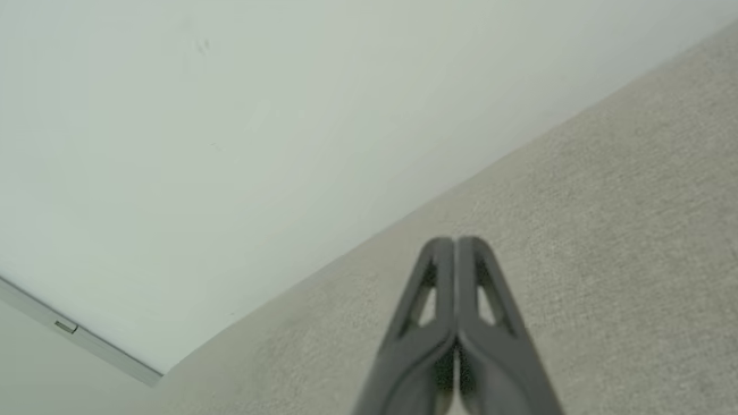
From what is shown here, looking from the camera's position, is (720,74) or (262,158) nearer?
(720,74)

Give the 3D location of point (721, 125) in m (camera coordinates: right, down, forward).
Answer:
(0.203, -0.049, 0.295)

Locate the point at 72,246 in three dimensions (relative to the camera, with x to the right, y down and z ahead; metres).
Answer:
(-0.491, 0.065, 0.993)

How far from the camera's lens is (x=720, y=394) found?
19.1 cm

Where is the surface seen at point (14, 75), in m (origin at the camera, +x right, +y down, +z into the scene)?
(-0.472, -0.178, 0.807)

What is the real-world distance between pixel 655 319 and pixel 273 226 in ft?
2.220

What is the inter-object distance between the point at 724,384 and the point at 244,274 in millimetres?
813

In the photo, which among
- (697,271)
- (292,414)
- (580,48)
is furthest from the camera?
(580,48)

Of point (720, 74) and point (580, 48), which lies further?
point (580, 48)

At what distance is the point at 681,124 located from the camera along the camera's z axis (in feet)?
1.063

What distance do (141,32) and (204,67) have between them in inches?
3.26

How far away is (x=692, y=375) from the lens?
0.204 meters

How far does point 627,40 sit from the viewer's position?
0.572m

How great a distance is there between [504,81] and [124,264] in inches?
27.92

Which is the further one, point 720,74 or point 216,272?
point 216,272

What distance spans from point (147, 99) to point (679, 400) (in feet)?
2.419

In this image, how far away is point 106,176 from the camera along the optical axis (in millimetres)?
875

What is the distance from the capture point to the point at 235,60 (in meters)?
0.707

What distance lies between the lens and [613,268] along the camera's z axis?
0.905ft

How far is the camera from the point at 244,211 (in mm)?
849

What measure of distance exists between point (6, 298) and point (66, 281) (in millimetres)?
147

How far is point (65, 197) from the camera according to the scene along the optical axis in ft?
3.037

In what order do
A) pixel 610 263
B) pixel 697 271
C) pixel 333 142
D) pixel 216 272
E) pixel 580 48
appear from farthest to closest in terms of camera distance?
pixel 216 272, pixel 333 142, pixel 580 48, pixel 610 263, pixel 697 271
